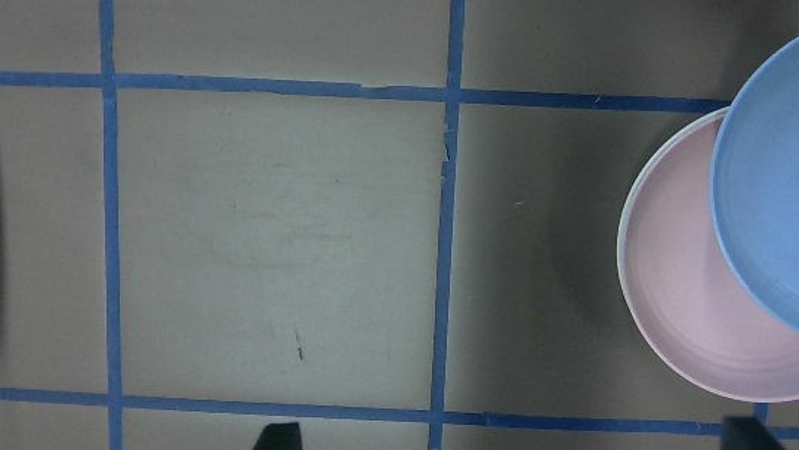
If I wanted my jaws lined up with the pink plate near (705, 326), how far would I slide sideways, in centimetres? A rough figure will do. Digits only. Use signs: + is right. 17
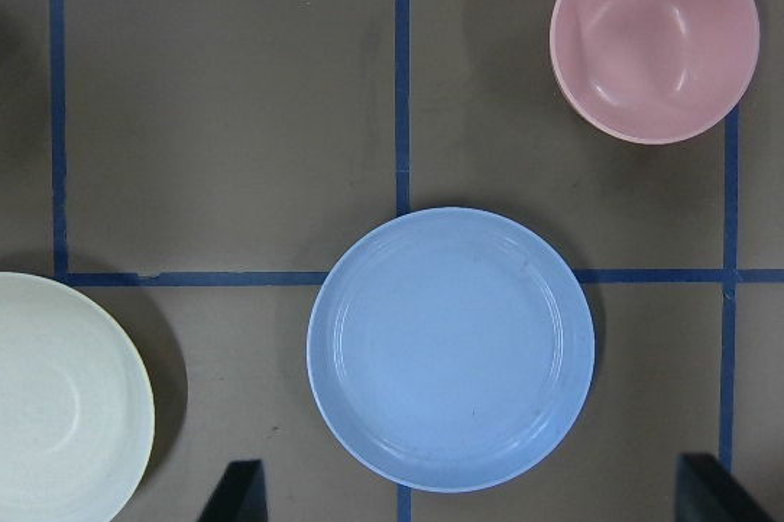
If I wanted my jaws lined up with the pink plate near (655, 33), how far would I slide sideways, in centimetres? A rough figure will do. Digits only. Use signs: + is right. 16
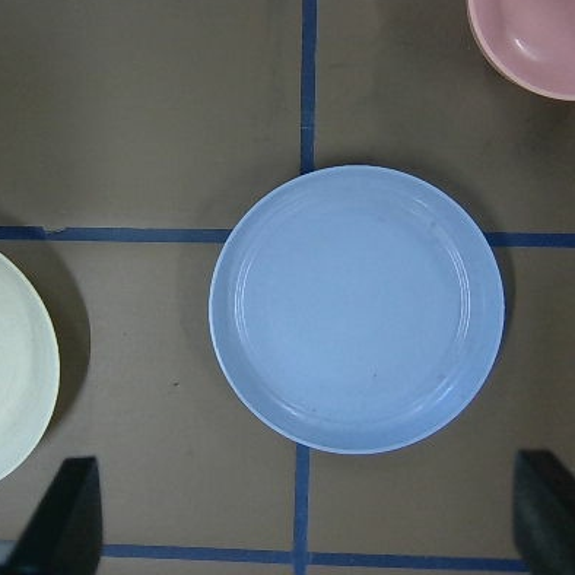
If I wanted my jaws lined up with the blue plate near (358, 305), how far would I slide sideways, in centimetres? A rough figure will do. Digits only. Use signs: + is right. 6
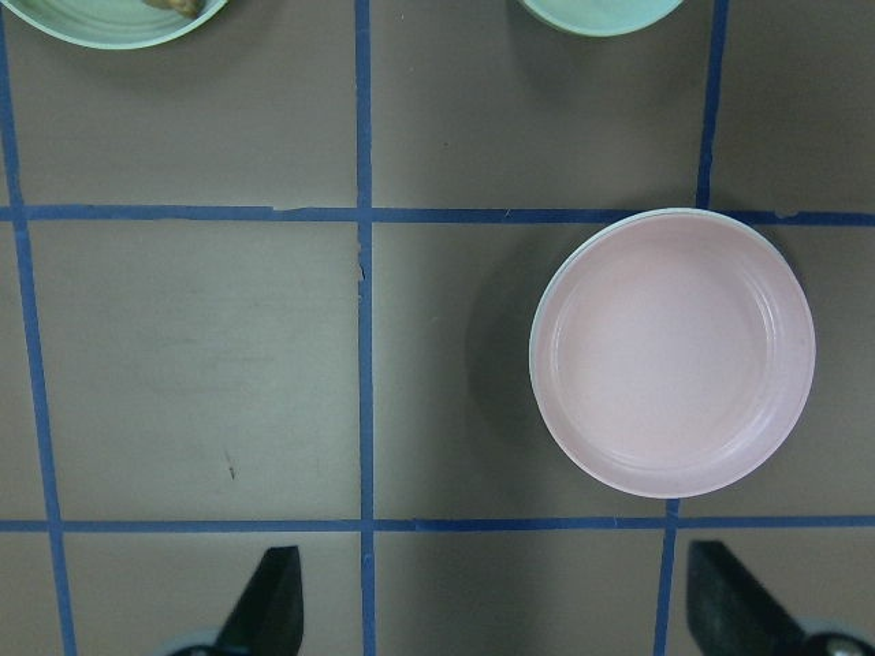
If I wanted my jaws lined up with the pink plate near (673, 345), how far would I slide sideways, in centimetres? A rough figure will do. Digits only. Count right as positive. 16
